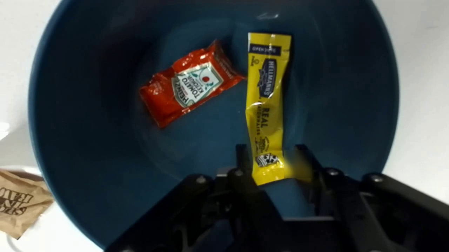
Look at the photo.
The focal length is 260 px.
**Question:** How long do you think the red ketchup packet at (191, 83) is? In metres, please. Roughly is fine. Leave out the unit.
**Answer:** 0.06

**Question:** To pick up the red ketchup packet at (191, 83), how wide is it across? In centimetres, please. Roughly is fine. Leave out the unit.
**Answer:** 3

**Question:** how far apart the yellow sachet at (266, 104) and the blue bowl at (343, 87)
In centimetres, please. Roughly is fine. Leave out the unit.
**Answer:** 5

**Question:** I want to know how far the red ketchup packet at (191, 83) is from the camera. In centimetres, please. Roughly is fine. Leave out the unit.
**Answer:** 17

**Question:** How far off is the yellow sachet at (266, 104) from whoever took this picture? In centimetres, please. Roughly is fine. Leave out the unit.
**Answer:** 18

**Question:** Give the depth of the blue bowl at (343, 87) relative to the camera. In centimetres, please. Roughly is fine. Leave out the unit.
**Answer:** 16

